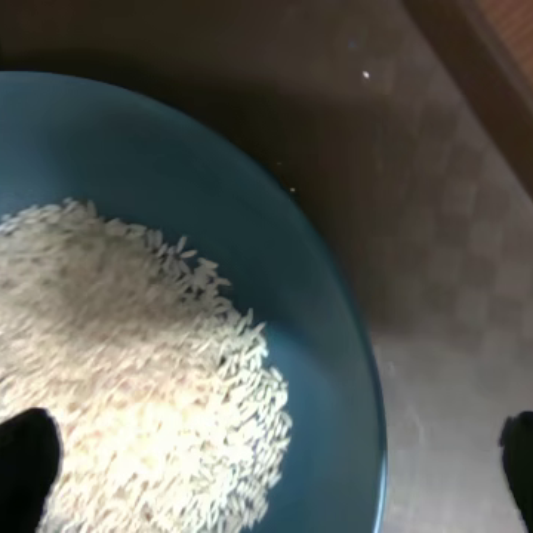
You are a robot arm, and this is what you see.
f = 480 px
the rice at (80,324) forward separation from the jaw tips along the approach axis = 7.3 centimetres
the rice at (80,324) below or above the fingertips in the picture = above
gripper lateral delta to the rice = 7.0 centimetres left
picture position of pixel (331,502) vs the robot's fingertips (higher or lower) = lower
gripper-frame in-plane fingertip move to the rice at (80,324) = 7.0 centimetres left / 2.1 centimetres down
